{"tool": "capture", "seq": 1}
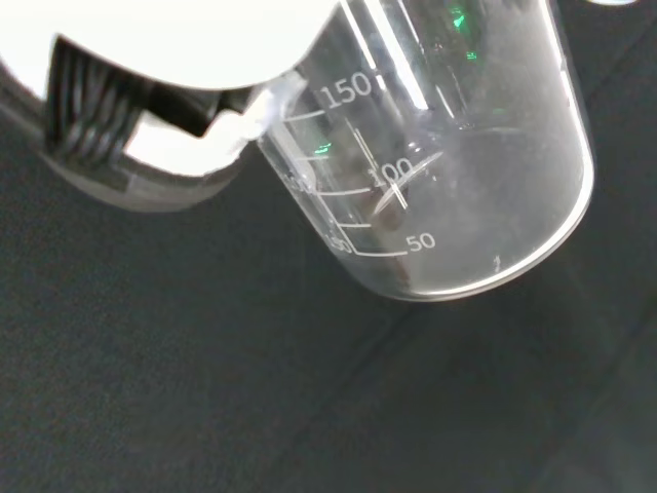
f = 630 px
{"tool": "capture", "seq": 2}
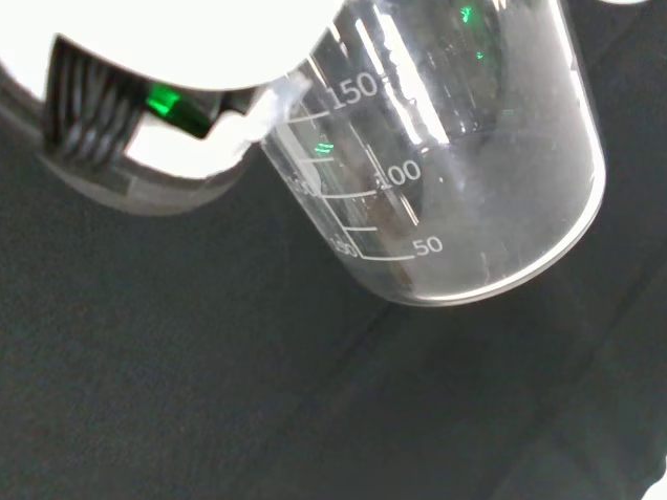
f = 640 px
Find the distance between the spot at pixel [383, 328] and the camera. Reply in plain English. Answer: The depth at the spot at pixel [383, 328] is 360 mm.
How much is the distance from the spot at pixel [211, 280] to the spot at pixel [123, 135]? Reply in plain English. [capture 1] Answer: Measured in 3D, the distance from the spot at pixel [211, 280] to the spot at pixel [123, 135] is 153 mm.
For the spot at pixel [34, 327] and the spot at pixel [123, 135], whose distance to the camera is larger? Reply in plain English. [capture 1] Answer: Between the spot at pixel [34, 327] and the spot at pixel [123, 135], the more distant from the lens is the spot at pixel [34, 327].
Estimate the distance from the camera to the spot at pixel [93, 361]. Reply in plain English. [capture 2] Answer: The distance from the camera to the spot at pixel [93, 361] comes out to 270 mm.
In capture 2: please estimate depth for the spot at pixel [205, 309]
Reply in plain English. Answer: The distance from the camera to the spot at pixel [205, 309] is 292 mm.
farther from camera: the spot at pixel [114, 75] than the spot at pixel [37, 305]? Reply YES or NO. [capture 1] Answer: NO
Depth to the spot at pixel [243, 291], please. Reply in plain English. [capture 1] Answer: The range from the camera to the spot at pixel [243, 291] is 295 mm.
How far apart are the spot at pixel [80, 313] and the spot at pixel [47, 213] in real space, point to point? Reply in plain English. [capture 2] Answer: The spot at pixel [80, 313] and the spot at pixel [47, 213] sit about 44 mm from each other.
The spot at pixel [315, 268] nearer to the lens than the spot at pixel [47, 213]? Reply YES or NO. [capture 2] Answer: NO
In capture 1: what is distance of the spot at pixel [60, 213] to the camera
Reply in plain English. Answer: The camera sees the spot at pixel [60, 213] at a depth of 245 mm.
